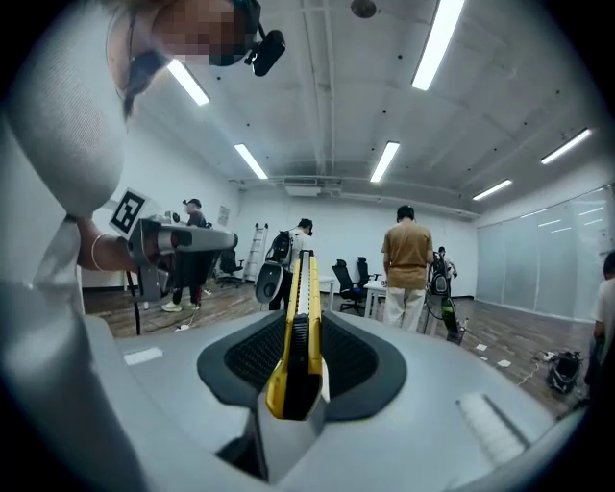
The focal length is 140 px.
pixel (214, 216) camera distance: 354.9 centimeters.
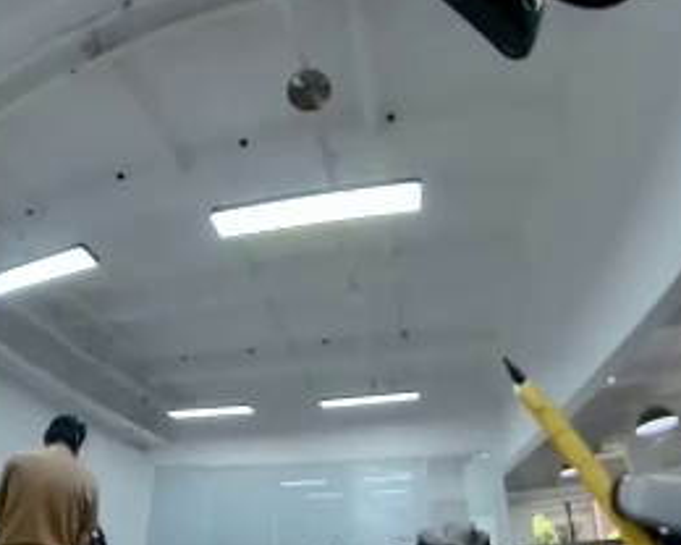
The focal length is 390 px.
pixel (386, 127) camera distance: 261.2 centimeters.
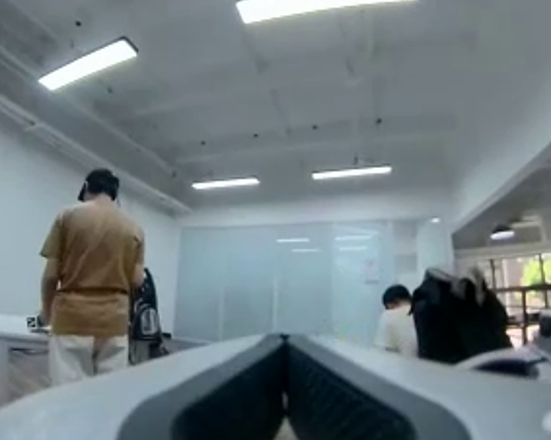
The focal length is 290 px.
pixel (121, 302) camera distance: 118.4 centimeters.
